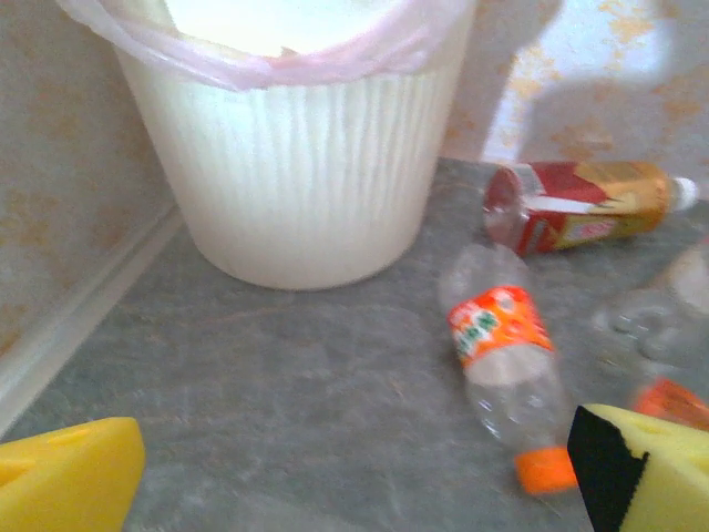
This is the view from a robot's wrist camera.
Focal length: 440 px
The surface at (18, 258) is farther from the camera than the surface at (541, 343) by 3.9 inches.
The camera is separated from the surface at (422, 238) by 15.6 inches.
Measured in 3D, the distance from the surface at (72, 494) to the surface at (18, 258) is 14.1 inches.
